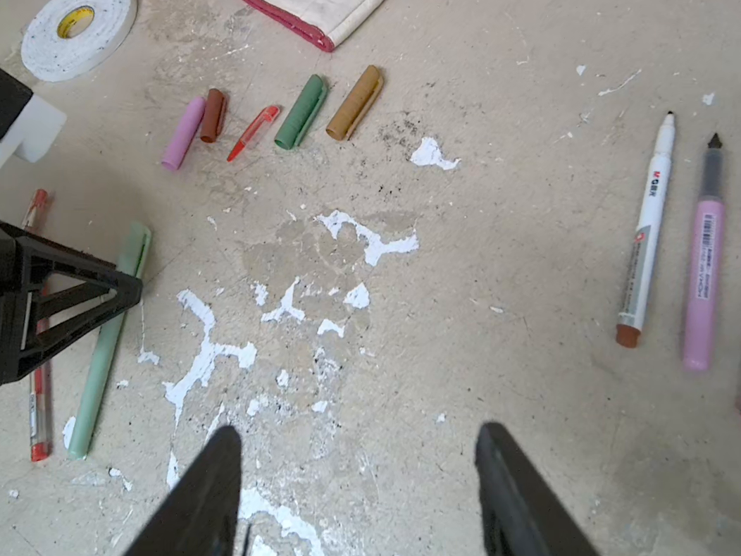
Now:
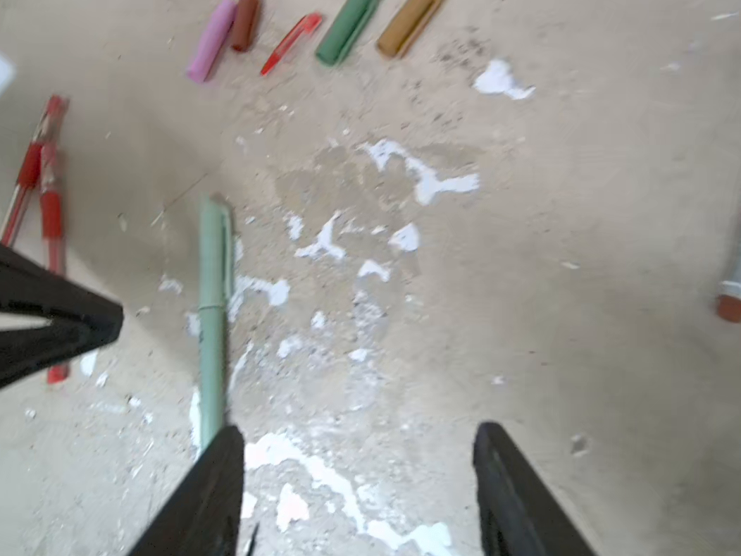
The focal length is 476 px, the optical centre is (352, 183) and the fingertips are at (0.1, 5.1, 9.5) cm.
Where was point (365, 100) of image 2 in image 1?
[319, 177]
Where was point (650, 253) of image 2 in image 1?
[560, 293]
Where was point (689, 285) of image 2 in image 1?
[593, 319]
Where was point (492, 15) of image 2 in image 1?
[422, 100]
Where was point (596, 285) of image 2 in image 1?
[519, 325]
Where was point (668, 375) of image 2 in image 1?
[581, 399]
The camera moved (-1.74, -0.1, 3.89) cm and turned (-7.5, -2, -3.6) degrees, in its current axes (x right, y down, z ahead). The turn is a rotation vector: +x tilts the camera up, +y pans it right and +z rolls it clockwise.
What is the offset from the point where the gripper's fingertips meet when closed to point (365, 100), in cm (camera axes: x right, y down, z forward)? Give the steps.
Same point in image 1: (319, 177)
Lens distortion: small
Corrected for the turn = (319, 177) rotated by (7.5, 2, 3.6) degrees = (338, 113)
Shift in x = 338 - 365 = -27 px
Pixels from centre = 338 - 352 = -14 px
Depth = (focal length * move right - pixels from centre * move ahead) / shift = (476 * (-1.74) - (-14) * 3.89) / (-27) = (-828.24 - (-54.46)) / (-27) = -773.78 / (-27) = 28.7 cm
Right of the camera ~ 0.8 cm
Down from the camera ~ -4.7 cm
From the fingertips = (right, down, depth) - fingertips = (0.8, -4.7, 28.7) - (0.1, 5.1, 9.5) = (0.7, -9.8, 19.2) cm
Between the fingers? no
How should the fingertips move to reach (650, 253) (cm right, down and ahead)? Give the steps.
Same point in image 1: (560, 293)
Lens distortion: small
Corrected for the turn = (560, 293) rotated by (7.5, 2, 3.6) degrees = (570, 243)
Shift in x = 570 - 650 = -80 px
Pixels from centre = 570 - 352 = 218 px
Depth = (focal length * move right - pixels from centre * move ahead) / shift = (476 * (-1.74) - 218 * 3.89) / (-80) = (-828.24 - 848.02) / (-80) = -1676.26 / (-80) = 21.0 cm
Right of the camera ~ 13.2 cm
Down from the camera ~ 2.9 cm
From the fingertips = (right, down, depth) - fingertips = (13.2, 2.9, 21.0) - (0.1, 5.1, 9.5) = (13.1, -2.2, 11.5) cm
Between the fingers? no
